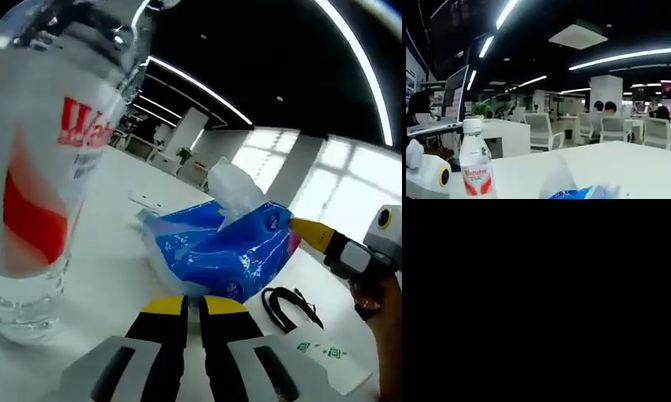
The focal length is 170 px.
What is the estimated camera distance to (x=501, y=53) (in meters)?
4.860

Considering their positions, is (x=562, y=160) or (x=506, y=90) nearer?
(x=562, y=160)

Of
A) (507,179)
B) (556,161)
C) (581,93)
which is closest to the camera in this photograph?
(507,179)

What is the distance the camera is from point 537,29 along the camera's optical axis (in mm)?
3600

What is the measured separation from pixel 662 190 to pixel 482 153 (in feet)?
1.352

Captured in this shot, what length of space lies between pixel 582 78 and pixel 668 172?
187.44 inches

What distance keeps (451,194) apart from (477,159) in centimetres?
21.2

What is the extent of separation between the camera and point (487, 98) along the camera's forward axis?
5845 mm

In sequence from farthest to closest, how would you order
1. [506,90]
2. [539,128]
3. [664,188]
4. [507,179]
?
[506,90], [539,128], [507,179], [664,188]

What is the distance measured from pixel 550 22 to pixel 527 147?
99.91 inches

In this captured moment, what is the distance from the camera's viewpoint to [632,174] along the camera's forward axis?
1.368 feet

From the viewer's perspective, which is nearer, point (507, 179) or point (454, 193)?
point (454, 193)

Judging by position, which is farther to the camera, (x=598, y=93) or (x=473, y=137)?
(x=598, y=93)

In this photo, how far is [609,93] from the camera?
4.275 m

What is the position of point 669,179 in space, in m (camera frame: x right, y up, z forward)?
(0.373, -0.221, 0.333)

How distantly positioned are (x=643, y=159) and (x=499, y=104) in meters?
5.537

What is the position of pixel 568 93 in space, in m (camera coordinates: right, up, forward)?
(0.915, 0.173, 5.138)

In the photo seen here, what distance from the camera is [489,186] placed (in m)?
0.231

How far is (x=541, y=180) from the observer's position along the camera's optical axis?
42.7 cm

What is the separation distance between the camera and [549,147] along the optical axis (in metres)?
2.418

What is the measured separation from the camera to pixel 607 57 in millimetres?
4115

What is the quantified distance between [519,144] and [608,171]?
72.19 inches

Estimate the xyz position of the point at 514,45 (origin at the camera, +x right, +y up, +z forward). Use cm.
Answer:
(-73.0, 147.0, 444.0)
